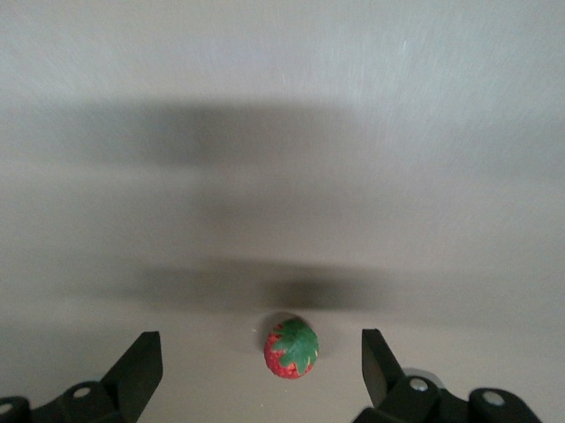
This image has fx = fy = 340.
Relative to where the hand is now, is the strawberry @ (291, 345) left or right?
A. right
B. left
A. right
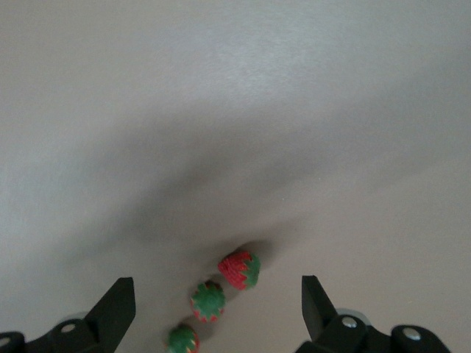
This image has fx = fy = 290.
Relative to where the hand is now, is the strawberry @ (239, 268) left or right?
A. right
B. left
A. right
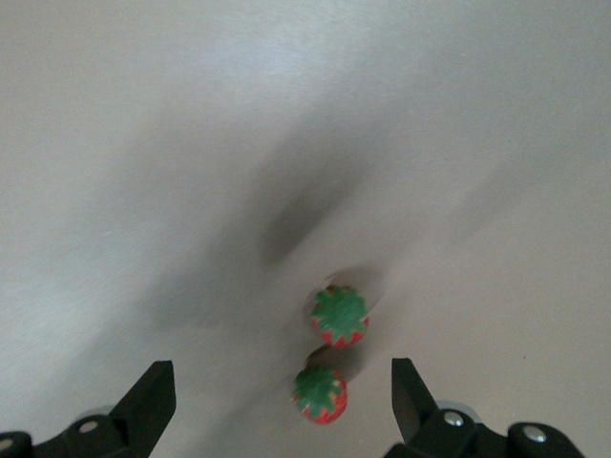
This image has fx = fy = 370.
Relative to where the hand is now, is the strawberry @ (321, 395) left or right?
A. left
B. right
B. right
